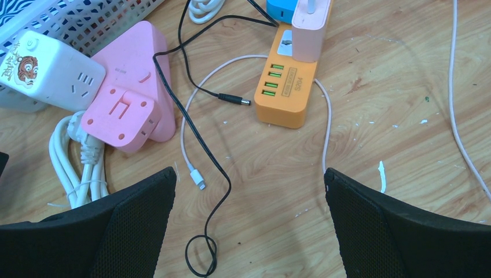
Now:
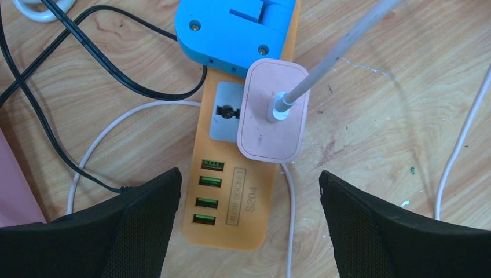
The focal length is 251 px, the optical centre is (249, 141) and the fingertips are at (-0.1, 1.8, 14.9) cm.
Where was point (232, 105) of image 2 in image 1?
[290, 39]
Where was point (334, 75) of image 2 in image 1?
[359, 43]
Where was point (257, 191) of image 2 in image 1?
[303, 80]
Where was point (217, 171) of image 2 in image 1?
[279, 69]
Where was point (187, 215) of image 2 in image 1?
[258, 90]
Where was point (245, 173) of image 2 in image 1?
[296, 70]
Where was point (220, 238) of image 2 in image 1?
[277, 103]
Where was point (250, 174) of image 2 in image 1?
[299, 71]
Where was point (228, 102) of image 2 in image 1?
[289, 39]
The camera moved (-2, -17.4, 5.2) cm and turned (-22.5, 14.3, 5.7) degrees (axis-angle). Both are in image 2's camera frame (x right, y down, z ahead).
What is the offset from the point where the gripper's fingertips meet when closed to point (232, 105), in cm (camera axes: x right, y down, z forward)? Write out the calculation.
Same point in image 1: (290, 39)
Lens distortion: small
With the camera's turn undone = (290, 39) rotated by (22.5, -14.3, -5.7) degrees = (210, -107)
Disparity in y = -107 - 105 = -212 px
Pixels from centre = -107 - 141 = -248 px
Depth = (focal length · move down - pixels from centre · move ahead) / disparity = (251 · (-17.4) - (-248) · 5.2) / (-212) = (-4367.4 - (-1289.6)) / (-212) = -3077.8 / (-212) = 14.5 cm
Right of the camera = (x - centre x) · depth / focal length = (232 - 249) · 14.5 / 251 = -1.0 cm
Down from the camera = (y - centre y) · depth / focal length = (105 - 141) · 14.5 / 251 = -2.1 cm
From the fingertips = (right, down, depth) - fingertips = (-1.0, -2.1, 14.5) - (-0.1, 1.8, 14.9) = (-0.9, -3.9, -0.4) cm
If I closed now, would that point be between the fingertips? no
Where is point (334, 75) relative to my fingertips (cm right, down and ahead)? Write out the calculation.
Same point in image 1: (359, 43)
Lens distortion: small
With the camera's turn undone = (359, 43) rotated by (22.5, -14.3, -5.7) degrees = (292, -95)
Disparity in y = -95 - 75 = -170 px
Pixels from centre = -95 - 141 = -236 px
Depth = (focal length · move down - pixels from centre · move ahead) / disparity = (251 · (-17.4) - (-236) · 5.2) / (-170) = (-4367.4 - (-1227.2)) / (-170) = -3140.2 / (-170) = 18.5 cm
Right of the camera = (x - centre x) · depth / focal length = (334 - 249) · 18.5 / 251 = 6.3 cm
Down from the camera = (y - centre y) · depth / focal length = (75 - 141) · 18.5 / 251 = -4.9 cm
From the fingertips = (right, down, depth) - fingertips = (6.3, -4.9, 18.5) - (-0.1, 1.8, 14.9) = (6.4, -6.7, 3.6) cm
If I closed now, would that point be between the fingertips? no
